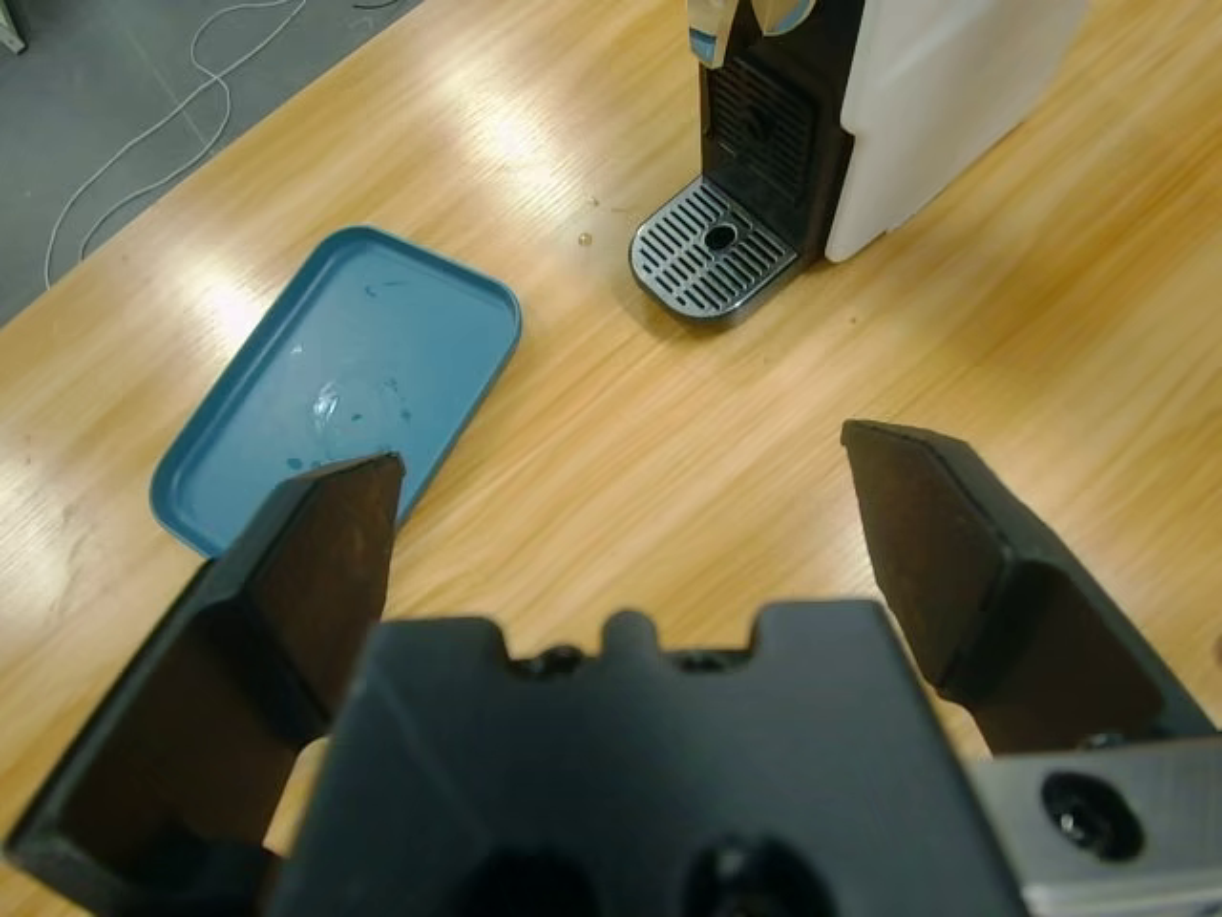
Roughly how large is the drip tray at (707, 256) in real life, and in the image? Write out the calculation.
True size ≈ 7.4 cm
Opposite edges: (661, 301), (747, 214)
Size in the image = √((747 - 661)² + (301 - 214)²) = 122 px
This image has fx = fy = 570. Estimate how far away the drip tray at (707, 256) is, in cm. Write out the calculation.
Distance = focal length · true size / size in the image = 570 · 7.4 / 122 = 34.6 cm
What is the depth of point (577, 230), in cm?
38.2
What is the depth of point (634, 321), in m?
0.358
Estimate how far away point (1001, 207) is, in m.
0.342
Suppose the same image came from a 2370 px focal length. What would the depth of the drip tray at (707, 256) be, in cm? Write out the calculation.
Distance = focal length · true size / size in the image = 2370 · 7.4 / 122 = 143.8 cm
